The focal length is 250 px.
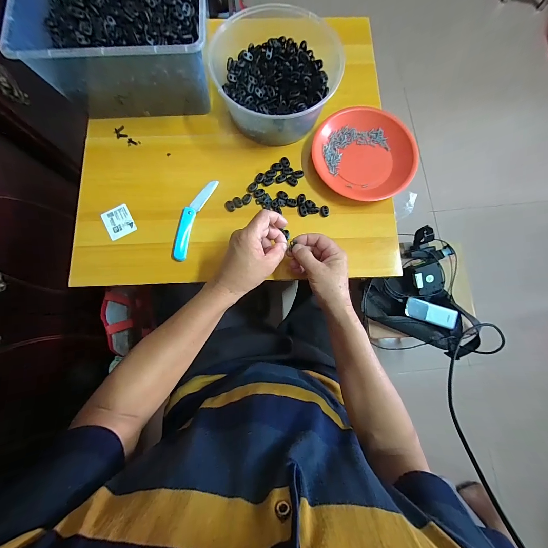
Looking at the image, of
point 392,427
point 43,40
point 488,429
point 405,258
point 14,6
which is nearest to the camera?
point 392,427

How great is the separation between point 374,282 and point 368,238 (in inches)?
11.27

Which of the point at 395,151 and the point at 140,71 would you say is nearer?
the point at 140,71

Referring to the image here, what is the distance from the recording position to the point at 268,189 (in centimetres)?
48.1

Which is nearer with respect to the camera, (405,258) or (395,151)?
(395,151)

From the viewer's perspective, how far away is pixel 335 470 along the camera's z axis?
249 millimetres

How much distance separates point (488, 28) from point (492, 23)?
2.0 centimetres

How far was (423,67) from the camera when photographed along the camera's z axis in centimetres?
158.7

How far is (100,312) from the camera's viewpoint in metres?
0.700

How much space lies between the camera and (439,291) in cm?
71.0

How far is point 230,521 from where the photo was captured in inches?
7.20

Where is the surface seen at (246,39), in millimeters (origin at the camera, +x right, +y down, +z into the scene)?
(-52, -445, 476)

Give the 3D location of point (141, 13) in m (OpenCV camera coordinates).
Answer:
(-0.220, -0.433, 0.418)

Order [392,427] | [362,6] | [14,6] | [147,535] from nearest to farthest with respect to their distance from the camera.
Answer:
[147,535] → [392,427] → [14,6] → [362,6]

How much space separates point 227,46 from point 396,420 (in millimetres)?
673

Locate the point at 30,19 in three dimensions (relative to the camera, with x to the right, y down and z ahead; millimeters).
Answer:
(-405, -423, 418)

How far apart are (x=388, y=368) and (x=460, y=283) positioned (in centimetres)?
42.1

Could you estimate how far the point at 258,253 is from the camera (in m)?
0.356

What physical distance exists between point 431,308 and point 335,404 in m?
0.405

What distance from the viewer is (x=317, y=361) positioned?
52.2 cm

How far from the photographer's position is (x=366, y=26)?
0.542 metres

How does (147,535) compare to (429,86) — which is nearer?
(147,535)

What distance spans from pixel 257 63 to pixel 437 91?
172.6 centimetres
